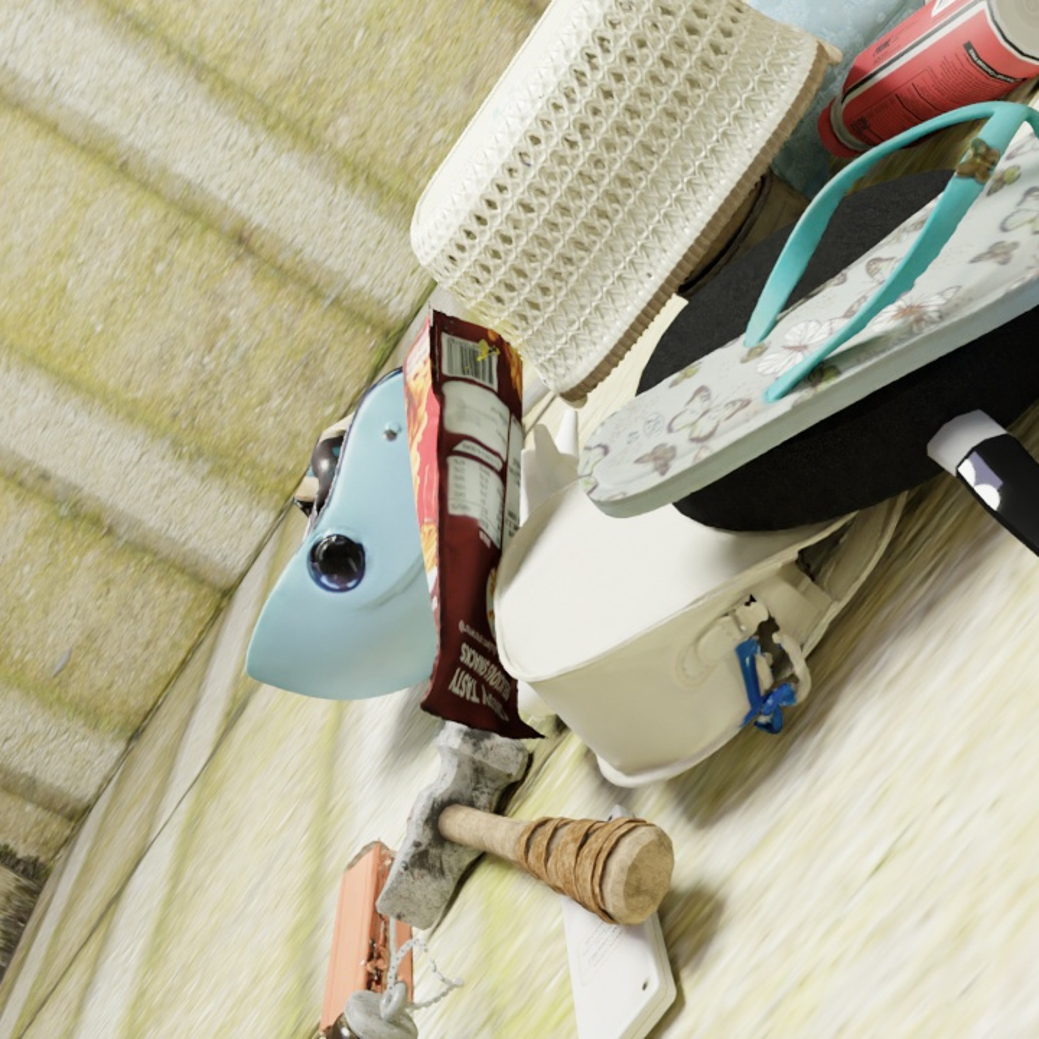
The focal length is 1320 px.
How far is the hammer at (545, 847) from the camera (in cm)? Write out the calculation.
Edge pixels: (393, 860), (673, 860)
True size across the line of sight: about 13.7 cm
Size in pixels = 673 - 393 = 280 px
Distance = focal length * true size / size in pixels = 1320 * 13.7 / 280 = 64.6 cm
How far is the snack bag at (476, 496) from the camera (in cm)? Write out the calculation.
Edge pixels: (459, 318), (481, 731)
True size across the line of sight: about 21.0 cm
Size in pixels = sqrt((481 - 459)^2 + (731 - 318)^2) = 414 px
Distance = focal length * true size / size in pixels = 1320 * 21.0 / 414 = 67.0 cm
